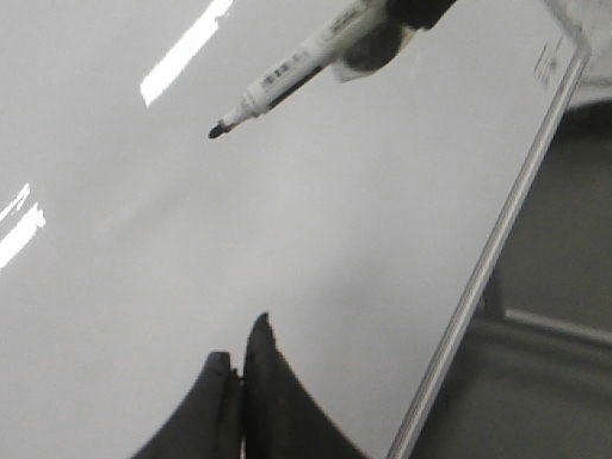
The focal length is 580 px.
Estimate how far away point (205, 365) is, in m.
0.116
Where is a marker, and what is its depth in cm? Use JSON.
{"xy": [322, 47], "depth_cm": 25.0}
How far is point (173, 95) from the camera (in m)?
0.405
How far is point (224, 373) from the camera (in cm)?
11.1
